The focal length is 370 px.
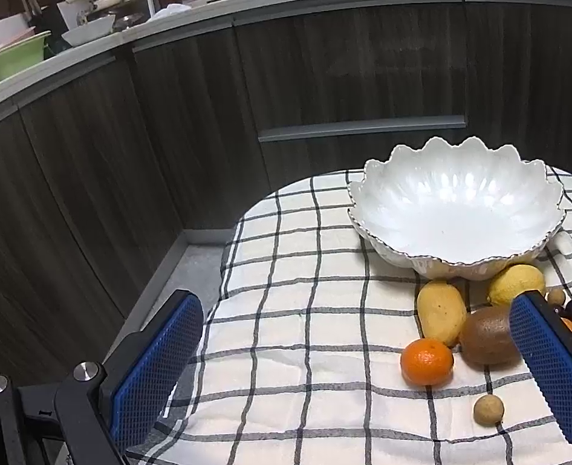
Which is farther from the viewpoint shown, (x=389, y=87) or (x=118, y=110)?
(x=118, y=110)

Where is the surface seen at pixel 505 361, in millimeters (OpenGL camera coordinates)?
(194, -126, -286)

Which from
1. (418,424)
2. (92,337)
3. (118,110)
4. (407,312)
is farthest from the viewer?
(118,110)

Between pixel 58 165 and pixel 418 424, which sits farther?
pixel 58 165

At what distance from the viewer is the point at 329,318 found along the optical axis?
0.41 metres

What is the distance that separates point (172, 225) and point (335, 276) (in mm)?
977

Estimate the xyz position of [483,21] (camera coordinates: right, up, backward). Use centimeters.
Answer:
(46.5, 51.0, -70.1)

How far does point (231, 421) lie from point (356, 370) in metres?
0.13

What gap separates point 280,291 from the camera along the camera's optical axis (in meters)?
0.46

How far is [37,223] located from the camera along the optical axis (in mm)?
733

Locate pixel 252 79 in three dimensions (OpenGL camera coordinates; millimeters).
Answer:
(-102, 410, -952)

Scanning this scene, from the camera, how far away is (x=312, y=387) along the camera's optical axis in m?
0.34

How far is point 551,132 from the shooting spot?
2.687ft

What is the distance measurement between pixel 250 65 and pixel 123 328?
2.740 feet

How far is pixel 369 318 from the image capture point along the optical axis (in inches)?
15.52

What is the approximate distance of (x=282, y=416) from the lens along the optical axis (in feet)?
1.05

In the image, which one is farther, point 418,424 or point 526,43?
point 526,43

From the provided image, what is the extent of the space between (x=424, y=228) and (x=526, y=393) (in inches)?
10.57

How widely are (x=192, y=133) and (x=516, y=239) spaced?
959mm

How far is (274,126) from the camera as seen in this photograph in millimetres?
1028

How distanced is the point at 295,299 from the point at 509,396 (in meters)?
0.26

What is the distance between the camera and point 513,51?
2.372 ft

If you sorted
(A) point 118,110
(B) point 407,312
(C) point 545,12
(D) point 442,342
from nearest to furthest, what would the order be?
(D) point 442,342 → (B) point 407,312 → (C) point 545,12 → (A) point 118,110
